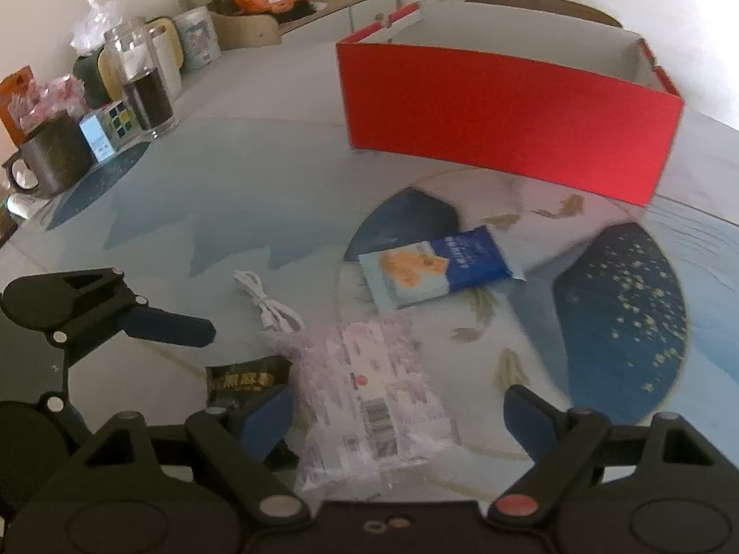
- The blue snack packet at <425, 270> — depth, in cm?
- 24.0 centimetres
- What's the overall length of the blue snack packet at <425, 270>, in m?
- 0.088 metres
